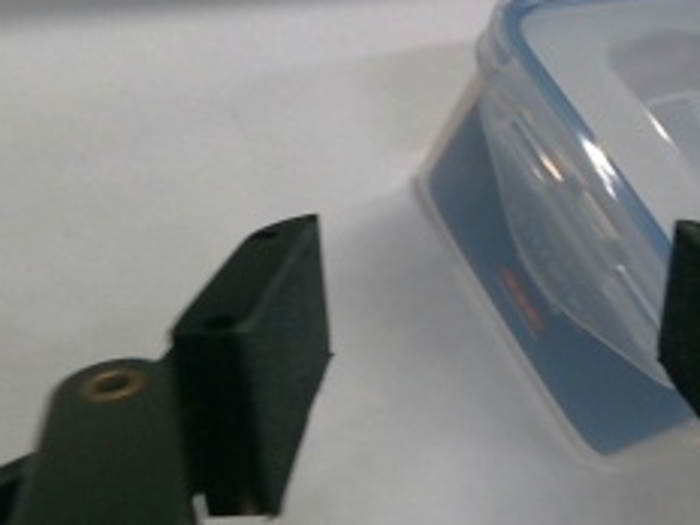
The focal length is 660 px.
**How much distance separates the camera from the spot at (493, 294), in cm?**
18.9 cm

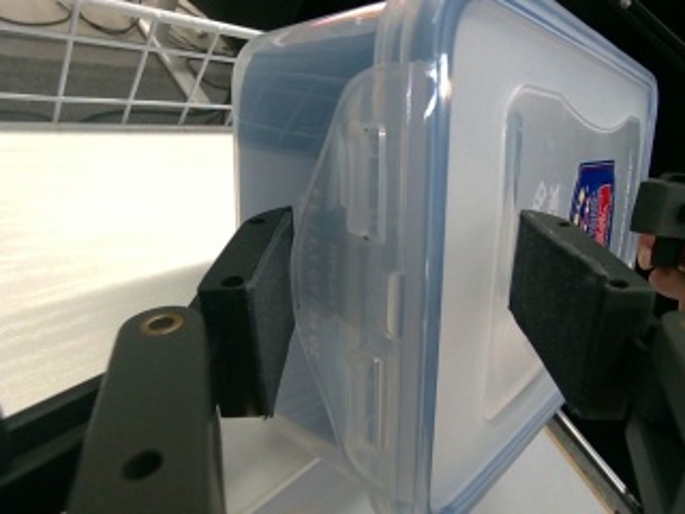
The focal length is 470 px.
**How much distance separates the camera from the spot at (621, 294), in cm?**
7.1 cm

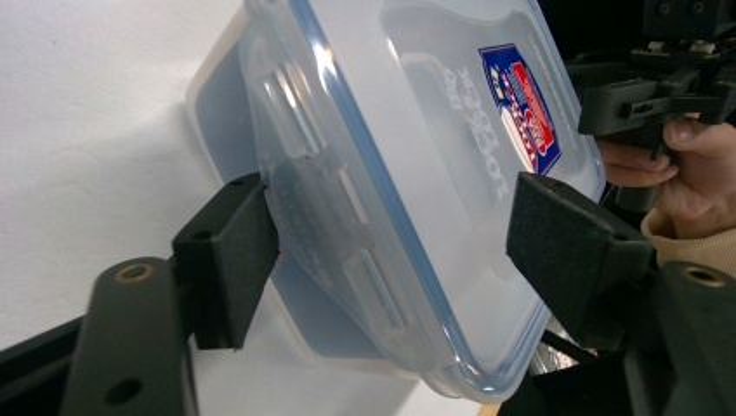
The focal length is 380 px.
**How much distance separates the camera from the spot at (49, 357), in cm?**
5.9 cm

